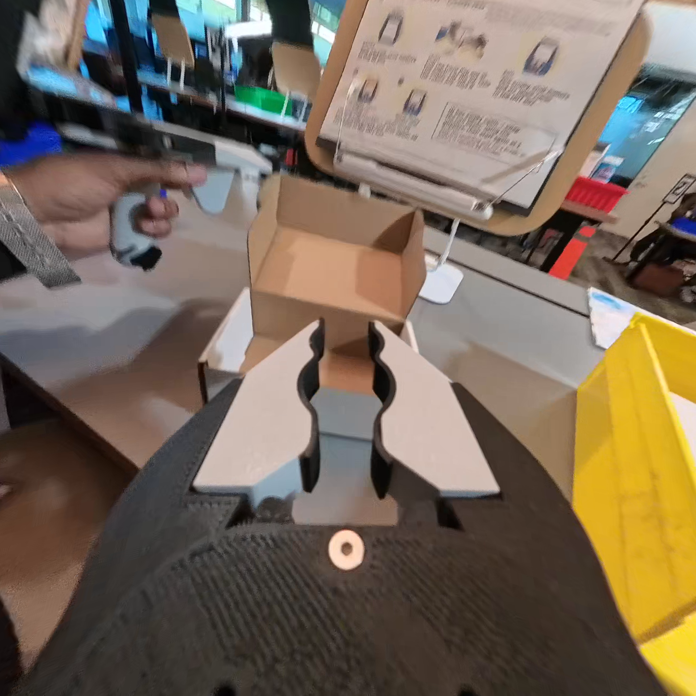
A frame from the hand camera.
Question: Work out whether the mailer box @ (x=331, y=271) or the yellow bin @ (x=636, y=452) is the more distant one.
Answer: The mailer box.

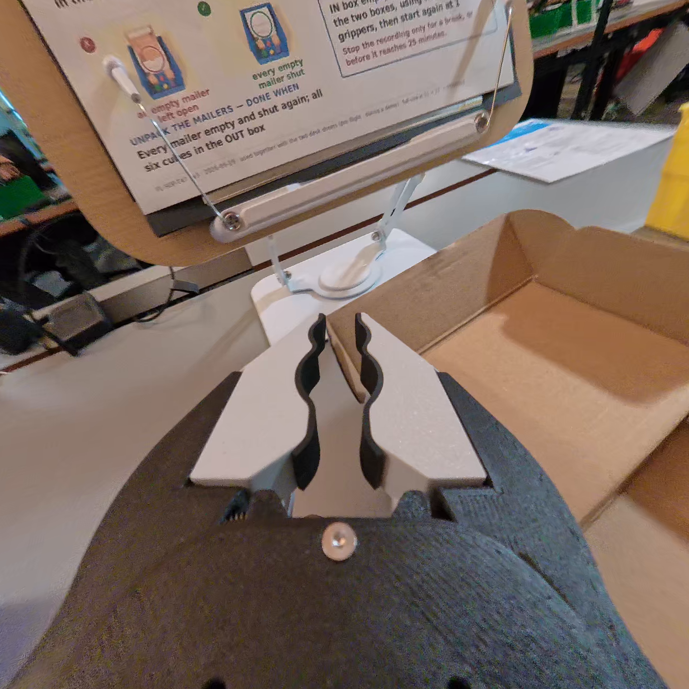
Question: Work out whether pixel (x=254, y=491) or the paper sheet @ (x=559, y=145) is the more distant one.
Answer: The paper sheet @ (x=559, y=145).

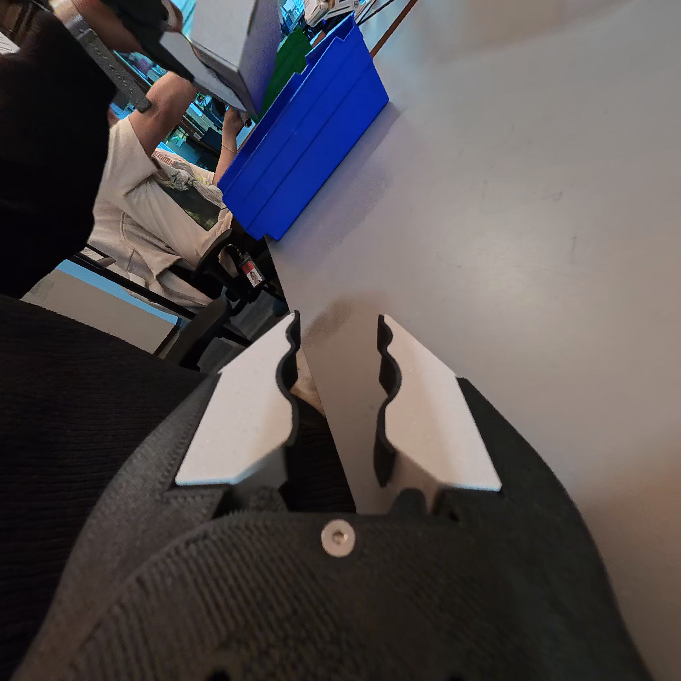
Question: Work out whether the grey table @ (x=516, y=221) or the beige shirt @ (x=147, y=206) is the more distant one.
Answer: The beige shirt.

